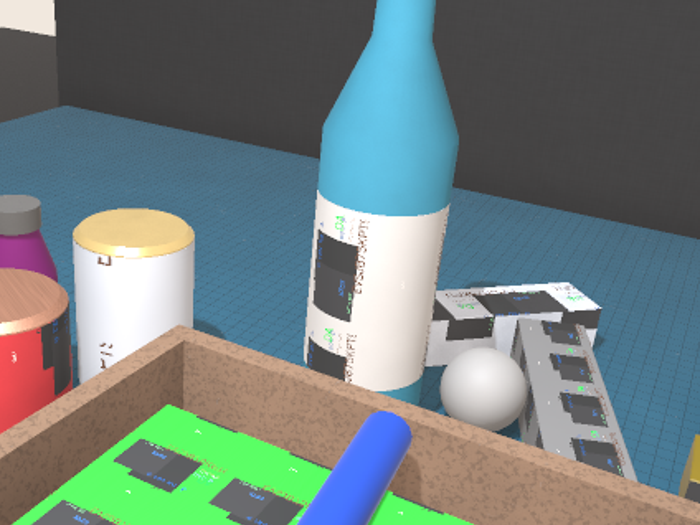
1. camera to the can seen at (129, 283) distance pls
Approx. 0.518 m
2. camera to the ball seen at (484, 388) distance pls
Approx. 0.542 m
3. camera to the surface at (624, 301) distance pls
Approx. 0.785 m
